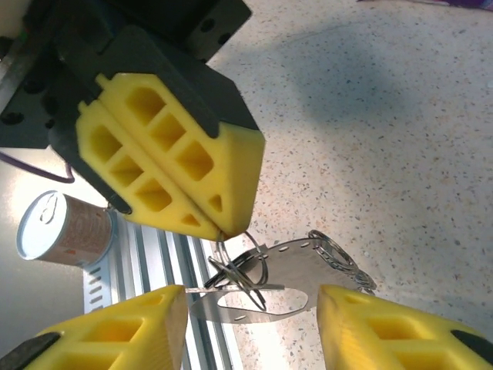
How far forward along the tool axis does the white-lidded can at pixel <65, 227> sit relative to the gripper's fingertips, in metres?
0.18
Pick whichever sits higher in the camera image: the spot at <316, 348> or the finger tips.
the finger tips
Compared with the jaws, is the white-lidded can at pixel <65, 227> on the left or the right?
left
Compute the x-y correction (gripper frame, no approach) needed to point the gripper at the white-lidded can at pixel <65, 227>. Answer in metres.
left by 0.18, then down by 0.09
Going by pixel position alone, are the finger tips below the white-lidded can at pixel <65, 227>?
yes
